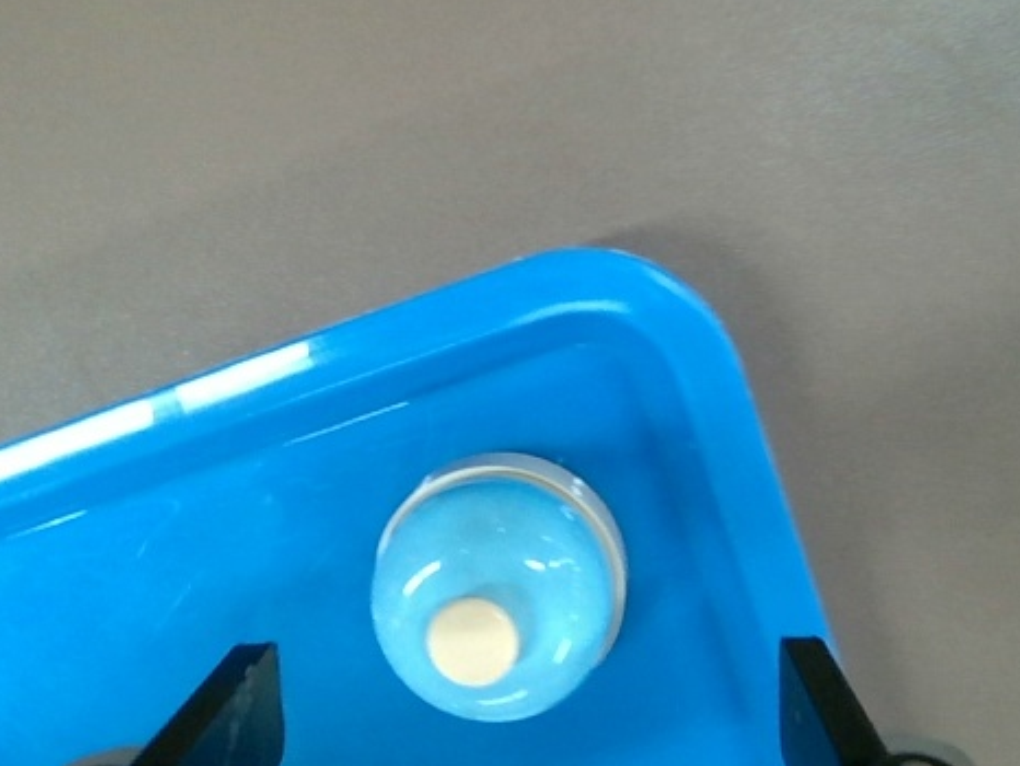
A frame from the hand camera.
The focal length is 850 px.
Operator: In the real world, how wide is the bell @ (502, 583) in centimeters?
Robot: around 6.1 cm
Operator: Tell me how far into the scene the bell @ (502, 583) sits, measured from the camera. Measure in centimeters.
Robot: around 18.8 cm
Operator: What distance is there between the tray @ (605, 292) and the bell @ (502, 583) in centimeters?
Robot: around 6.8 cm
